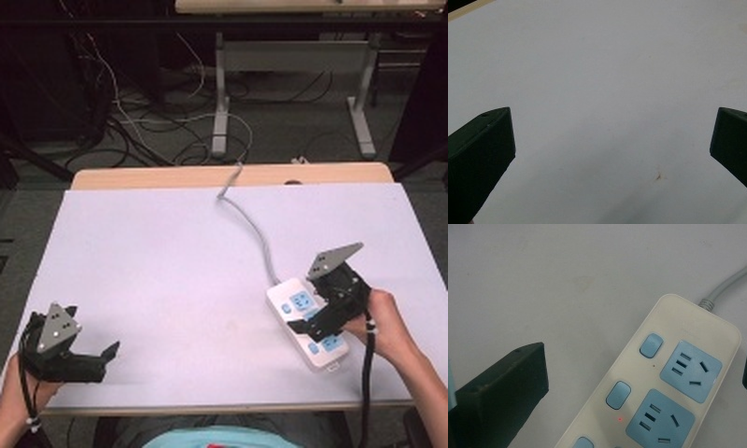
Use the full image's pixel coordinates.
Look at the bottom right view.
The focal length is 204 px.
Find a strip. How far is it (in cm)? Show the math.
Location: (654, 383)
Opposite edges: (612, 364), (699, 425)
Size in the image = sqrt((699 - 612)^2 + (425 - 364)^2) = 106 px
Actual size: about 6.9 cm
Distance = focal length * actual size / size in the image = 204 * 6.9 / 106 = 13.3 cm
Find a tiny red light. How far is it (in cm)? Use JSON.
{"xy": [619, 419], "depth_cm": 13.0}
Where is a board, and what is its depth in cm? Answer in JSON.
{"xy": [676, 320], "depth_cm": 15.5}
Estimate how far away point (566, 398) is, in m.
0.16
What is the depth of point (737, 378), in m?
0.17
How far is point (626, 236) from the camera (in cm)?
22.6
